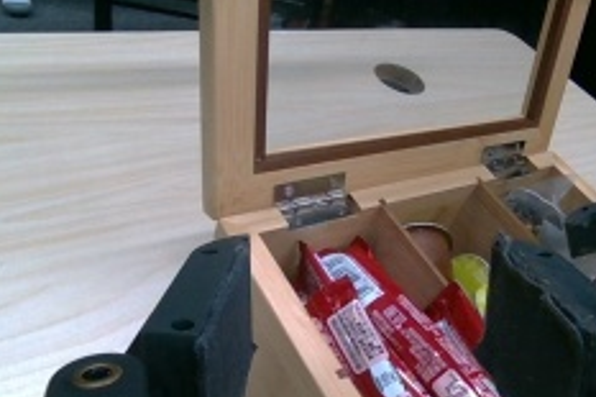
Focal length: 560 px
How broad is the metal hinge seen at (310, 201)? Roughly 19 mm.
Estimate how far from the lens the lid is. Roughly 263 mm.
